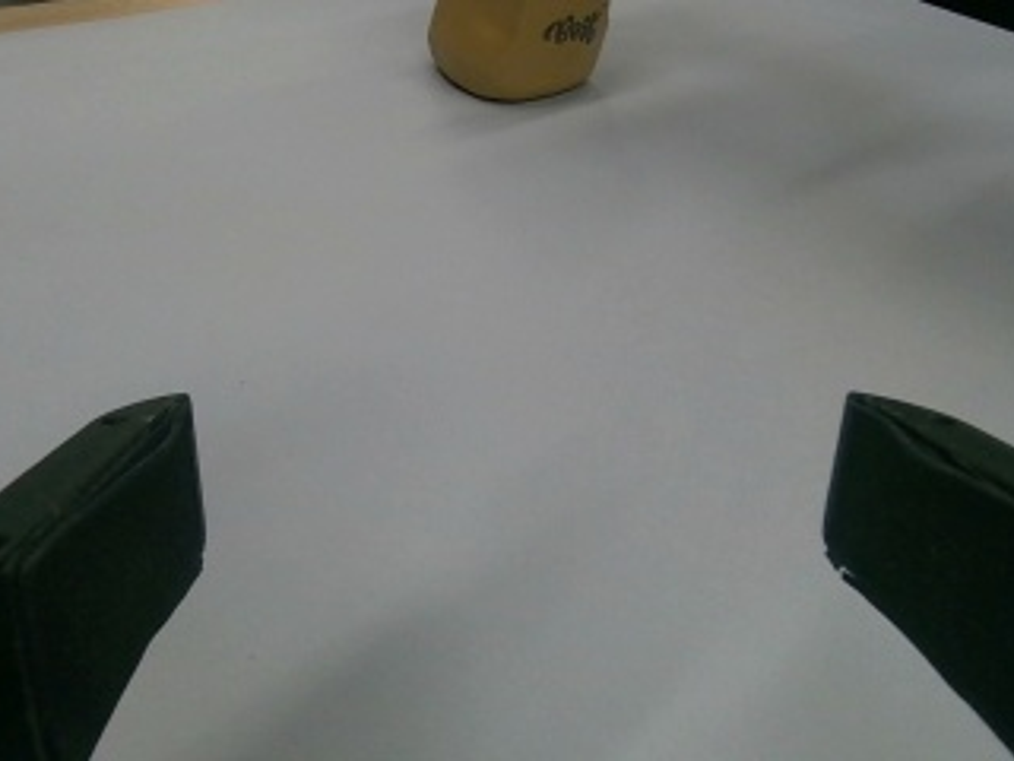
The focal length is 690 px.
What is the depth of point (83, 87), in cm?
29.5
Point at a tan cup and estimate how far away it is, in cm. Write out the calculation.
Pixel: (514, 45)
Edges: (432, 50), (597, 50)
Size in pixels = 597 - 432 = 165 px
Actual size ~ 7.7 cm
Distance from the camera = focal length * actual size / size in pixels = 690 * 7.7 / 165 = 32.2 cm
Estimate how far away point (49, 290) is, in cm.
20.2
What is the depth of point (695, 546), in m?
0.162
